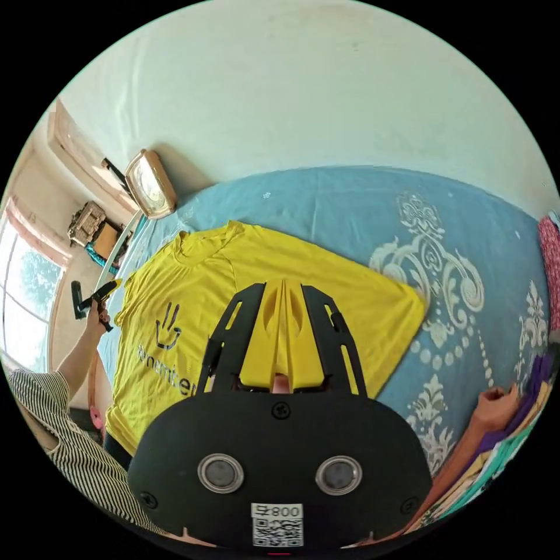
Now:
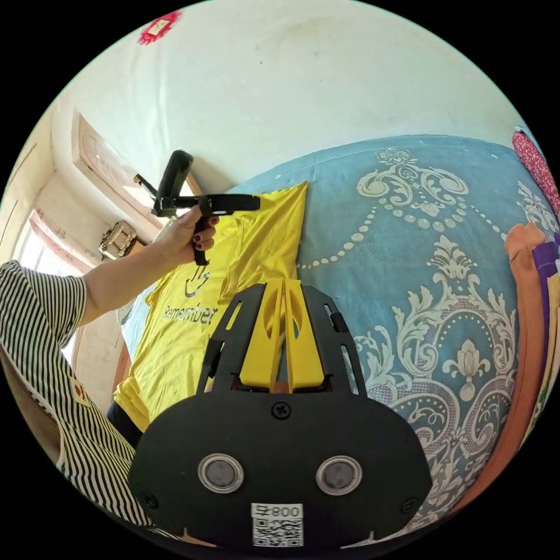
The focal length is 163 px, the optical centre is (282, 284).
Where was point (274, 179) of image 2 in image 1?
[261, 199]
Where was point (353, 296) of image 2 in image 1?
hidden
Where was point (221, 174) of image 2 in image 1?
[196, 168]
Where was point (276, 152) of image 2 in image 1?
[266, 154]
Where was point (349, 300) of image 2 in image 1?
hidden
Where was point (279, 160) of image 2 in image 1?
[269, 165]
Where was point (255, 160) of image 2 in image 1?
[239, 160]
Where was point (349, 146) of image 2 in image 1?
[363, 172]
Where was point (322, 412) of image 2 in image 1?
on the gripper
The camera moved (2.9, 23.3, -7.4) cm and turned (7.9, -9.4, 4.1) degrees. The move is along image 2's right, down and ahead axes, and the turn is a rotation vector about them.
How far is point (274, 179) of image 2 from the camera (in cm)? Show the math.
Same point in image 1: (261, 199)
Lens distortion: too large to triangulate
Depth ≈ 60.5 cm
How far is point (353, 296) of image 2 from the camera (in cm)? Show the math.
Same point in image 1: hidden, so can't triangulate
Depth ≈ 22.9 cm
